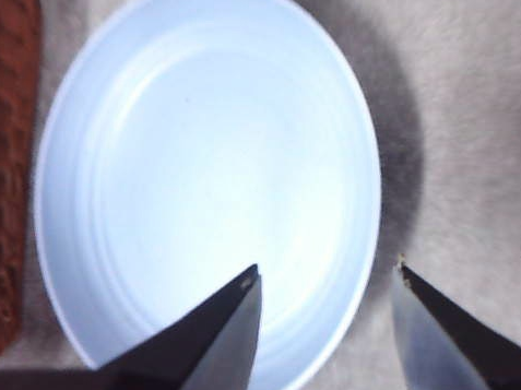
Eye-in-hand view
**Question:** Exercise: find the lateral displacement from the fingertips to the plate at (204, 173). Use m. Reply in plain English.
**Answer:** For the fingers to line up with the plate at (204, 173), the hand should shift 0.062 m to the left.

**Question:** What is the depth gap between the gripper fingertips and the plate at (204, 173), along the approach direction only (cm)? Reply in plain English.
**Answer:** The approach depth from the fingertips to the plate at (204, 173) is about 12.6 cm.

